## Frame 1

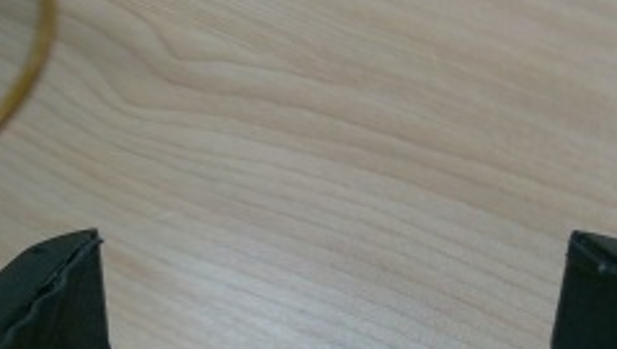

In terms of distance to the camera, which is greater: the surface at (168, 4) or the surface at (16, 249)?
surface at (168, 4)
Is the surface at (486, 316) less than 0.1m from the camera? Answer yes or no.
No
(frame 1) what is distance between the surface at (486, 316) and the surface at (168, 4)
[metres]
0.160
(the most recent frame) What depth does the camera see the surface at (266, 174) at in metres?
0.179
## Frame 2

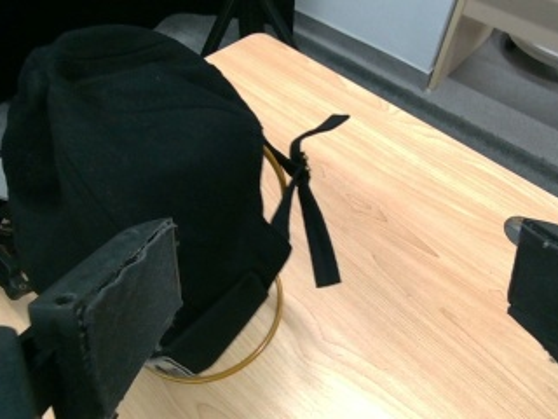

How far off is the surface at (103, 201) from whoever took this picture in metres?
0.157
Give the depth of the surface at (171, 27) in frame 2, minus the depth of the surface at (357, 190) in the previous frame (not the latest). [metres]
1.580
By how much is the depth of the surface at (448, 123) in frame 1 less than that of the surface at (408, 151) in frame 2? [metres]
0.329
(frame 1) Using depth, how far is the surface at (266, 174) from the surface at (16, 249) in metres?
0.081
